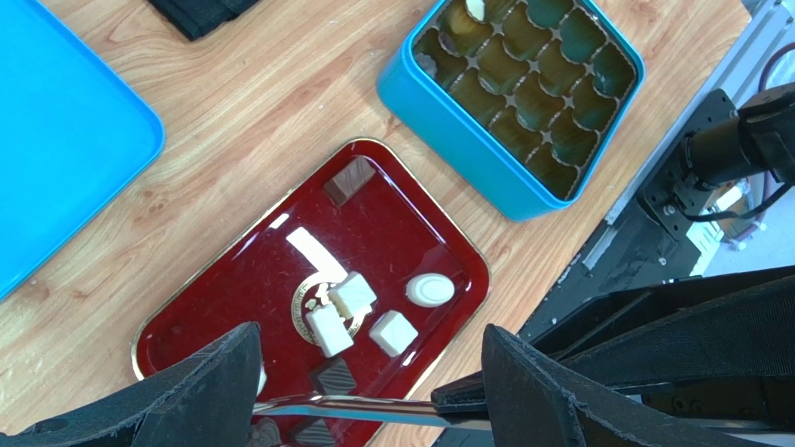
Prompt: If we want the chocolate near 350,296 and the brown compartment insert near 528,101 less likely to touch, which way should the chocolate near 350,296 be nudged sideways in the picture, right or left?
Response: left

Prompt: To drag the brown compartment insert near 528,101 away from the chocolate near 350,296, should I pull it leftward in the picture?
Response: no

